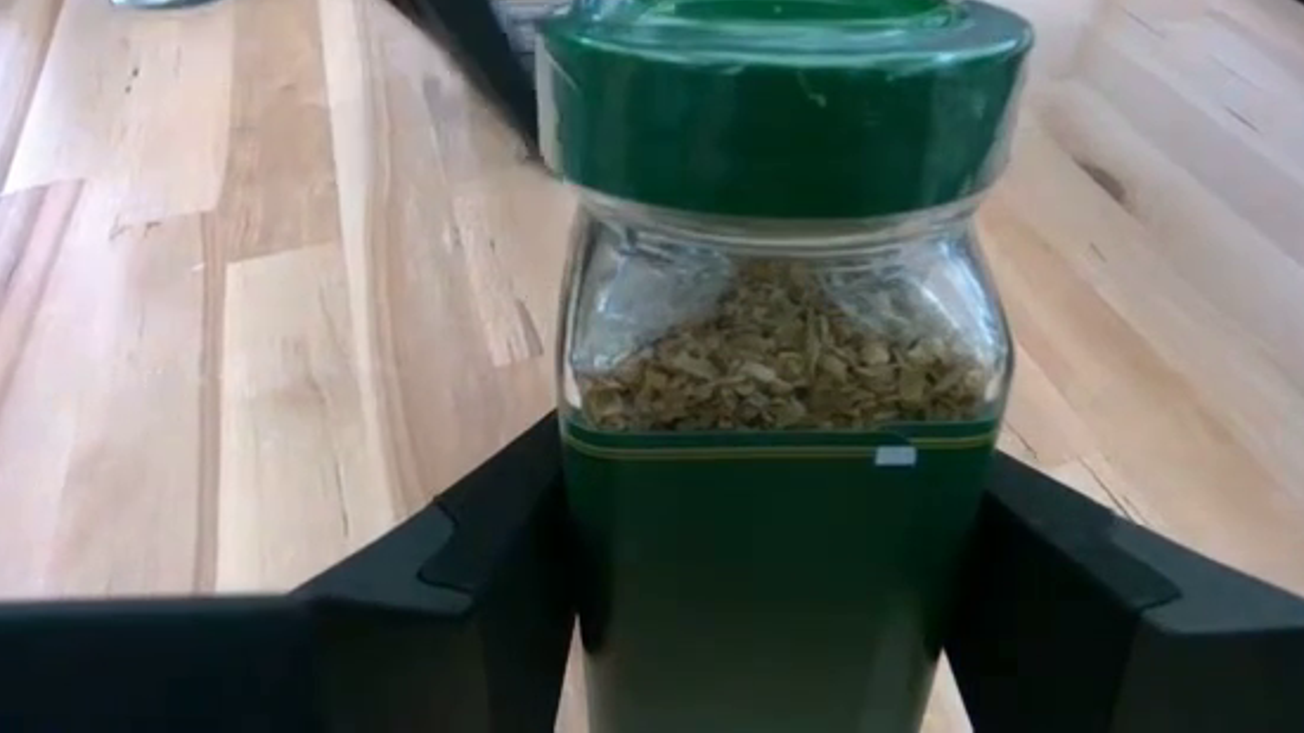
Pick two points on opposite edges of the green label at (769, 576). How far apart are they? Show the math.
Real size: about 3.7 cm
Edges: (585, 576), (952, 576)
Size in pixels = 952 - 585 = 367 px
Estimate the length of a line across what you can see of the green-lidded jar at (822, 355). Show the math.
Real size: about 4.2 cm
Edges: (562, 355), (1011, 355)
Size in pixels = 1011 - 562 = 449 px
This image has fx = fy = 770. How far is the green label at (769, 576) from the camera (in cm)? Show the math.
Depth = focal length * real size / size in pixels = 770 * 3.7 / 367 = 7.8 cm
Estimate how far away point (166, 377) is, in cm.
25.8
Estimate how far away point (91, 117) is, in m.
0.35
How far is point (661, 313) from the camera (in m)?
0.07
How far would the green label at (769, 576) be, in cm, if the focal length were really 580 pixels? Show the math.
Depth = focal length * real size / size in pixels = 580 * 3.7 / 367 = 5.8 cm
